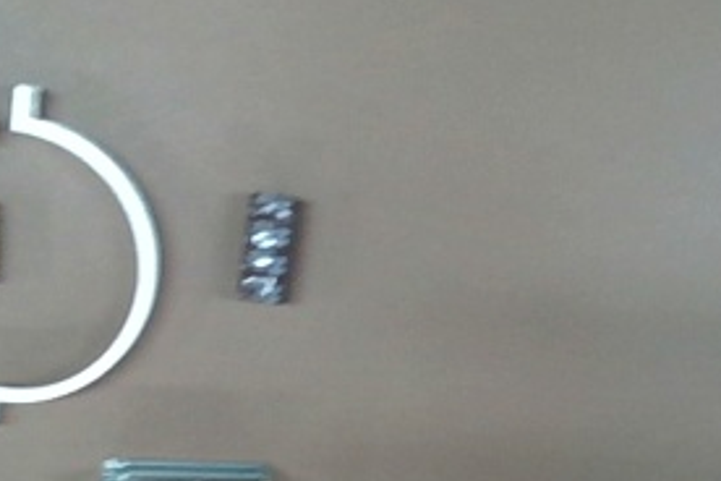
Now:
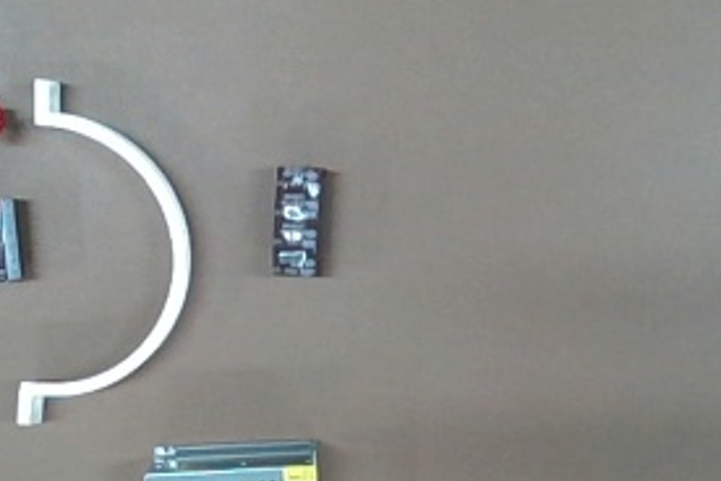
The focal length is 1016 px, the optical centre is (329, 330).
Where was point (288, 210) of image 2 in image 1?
[258, 236]
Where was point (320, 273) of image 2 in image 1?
[285, 300]
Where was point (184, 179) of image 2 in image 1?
[157, 195]
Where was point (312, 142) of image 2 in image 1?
[287, 171]
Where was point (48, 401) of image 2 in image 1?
[1, 406]
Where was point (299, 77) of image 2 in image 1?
[279, 105]
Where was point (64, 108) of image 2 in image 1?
[43, 114]
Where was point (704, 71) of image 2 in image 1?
[671, 136]
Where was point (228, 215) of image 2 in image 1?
[198, 236]
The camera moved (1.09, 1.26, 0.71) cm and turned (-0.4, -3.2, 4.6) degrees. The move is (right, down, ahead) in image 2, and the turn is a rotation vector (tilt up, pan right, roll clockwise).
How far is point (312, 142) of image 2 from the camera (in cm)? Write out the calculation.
In image 1: (287, 171)
Lens distortion: small
Without the rotation = (287, 171) rotated by (0.4, 3.2, -4.6) degrees = (331, 166)
Disparity in y = 166 - 142 = 24 px
Pixels from centre = 166 - 330 = -164 px
Depth = (focal length × move down - pixels from centre × move ahead) / disparity = (1016 × 1.26 - (-164) × 0.71) / 24 = (1280.16 - (-116.44)) / 24 = 1396.6 / 24 = 58.2 cm
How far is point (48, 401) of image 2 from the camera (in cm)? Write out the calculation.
In image 1: (1, 406)
Lens distortion: small
Without the rotation = (1, 406) rotated by (0.4, 3.2, -4.6) degrees = (69, 421)
Disparity in x = 69 - 48 = 21 px
Pixels from centre = 69 - 329 = -260 px
Depth = (focal length × move right - pixels from centre × move ahead) / disparity = (1016 × 1.09 - (-260) × 0.71) / 21 = (1107.44 - (-184.6)) / 21 = 1292.04 / 21 = 61.5 cm
